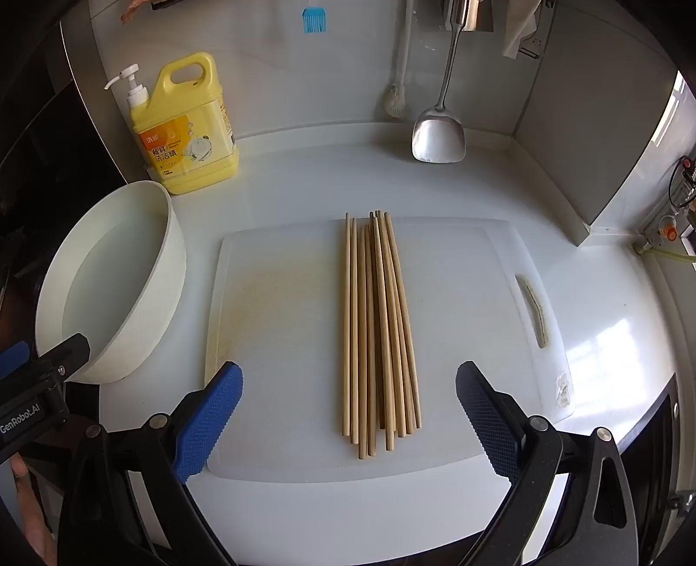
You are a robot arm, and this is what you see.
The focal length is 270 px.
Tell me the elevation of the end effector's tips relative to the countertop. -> ~0.111 m.
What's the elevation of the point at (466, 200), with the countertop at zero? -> ~0.000 m.
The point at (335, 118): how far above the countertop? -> ~0.047 m.
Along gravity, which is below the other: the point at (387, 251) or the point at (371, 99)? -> The point at (387, 251).
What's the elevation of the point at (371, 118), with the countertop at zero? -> ~0.044 m.
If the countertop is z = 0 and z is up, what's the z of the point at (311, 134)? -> ~0.024 m.
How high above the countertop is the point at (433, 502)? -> ~0.000 m.
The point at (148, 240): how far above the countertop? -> ~0.022 m.
